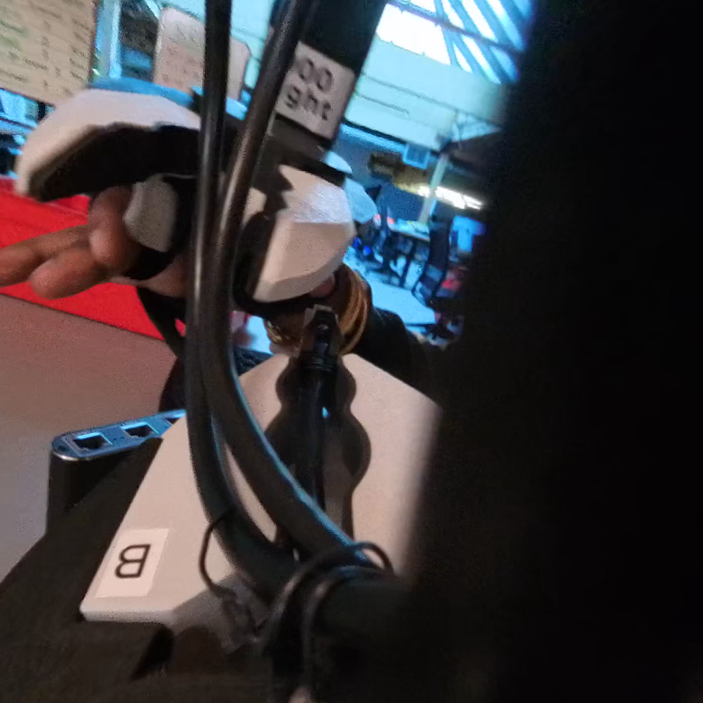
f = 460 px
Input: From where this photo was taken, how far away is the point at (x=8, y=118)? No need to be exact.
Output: approximately 13ft
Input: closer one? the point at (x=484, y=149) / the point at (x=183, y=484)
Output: the point at (x=183, y=484)
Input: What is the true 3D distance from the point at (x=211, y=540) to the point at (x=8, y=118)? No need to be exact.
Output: approximately 17ft
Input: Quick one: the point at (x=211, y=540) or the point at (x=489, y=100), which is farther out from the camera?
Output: the point at (x=489, y=100)
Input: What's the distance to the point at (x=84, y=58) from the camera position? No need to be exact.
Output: approximately 4ft
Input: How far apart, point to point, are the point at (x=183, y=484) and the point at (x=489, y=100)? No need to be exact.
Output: approximately 20ft
